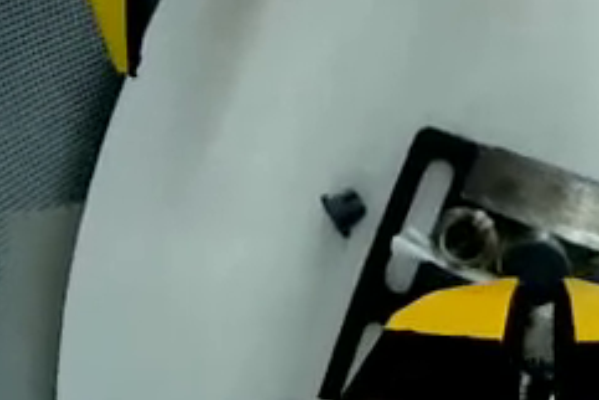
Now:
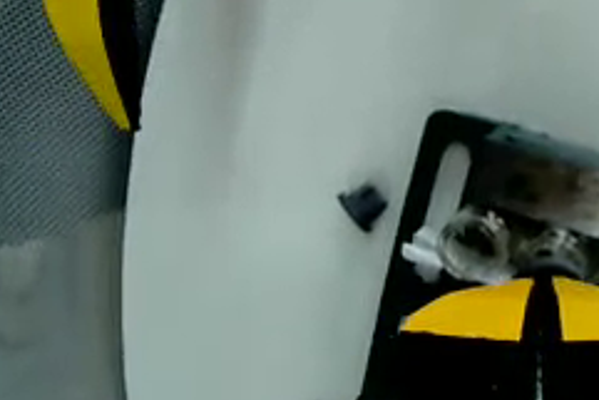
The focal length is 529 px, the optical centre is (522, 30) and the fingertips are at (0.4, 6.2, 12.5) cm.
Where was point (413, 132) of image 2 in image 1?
[400, 146]
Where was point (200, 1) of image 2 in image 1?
out of view
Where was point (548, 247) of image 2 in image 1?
[532, 248]
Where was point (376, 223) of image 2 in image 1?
[355, 228]
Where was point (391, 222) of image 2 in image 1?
[369, 228]
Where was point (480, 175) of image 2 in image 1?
[470, 179]
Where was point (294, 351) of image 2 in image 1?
[249, 351]
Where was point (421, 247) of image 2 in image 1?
[411, 242]
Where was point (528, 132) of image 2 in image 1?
[511, 151]
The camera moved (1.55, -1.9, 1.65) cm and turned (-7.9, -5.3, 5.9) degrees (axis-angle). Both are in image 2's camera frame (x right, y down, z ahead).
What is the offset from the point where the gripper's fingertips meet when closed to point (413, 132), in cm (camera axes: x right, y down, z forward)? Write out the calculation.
Same point in image 1: (400, 146)
Lens distortion: small
With the camera's turn undone = (400, 146) rotated by (7.9, 5.3, -5.9) degrees = (461, 79)
Disparity in y = 79 - 132 = -53 px
Pixels from centre = 79 - 30 = 49 px
Depth = (focal length * move down - pixels from centre * move ahead) / disparity = (529 * (-1.9) - 49 * 1.65) / (-53) = (-1005.1 - 80.85) / (-53) = -1085.95 / (-53) = 20.5 cm
Right of the camera ~ -4.4 cm
Down from the camera ~ 4.1 cm
From the fingertips = (right, down, depth) - fingertips = (-4.4, 4.1, 20.5) - (0.4, 6.2, 12.5) = (-4.8, -2.1, 8.0) cm
Would closing now pinch that exact spot? no
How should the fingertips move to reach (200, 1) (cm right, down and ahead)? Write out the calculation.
Same point in image 1: out of view, so can't triangulate
Estimated depth ~ 22.8 cm
Right of the camera ~ -16.1 cm
Down from the camera ~ -1.5 cm
From the fingertips = (right, down, depth) - fingertips = (-16.1, -1.5, 22.8) - (0.4, 6.2, 12.5) = (-16.5, -7.7, 10.3) cm
Would closing now pinch that exact spot? no
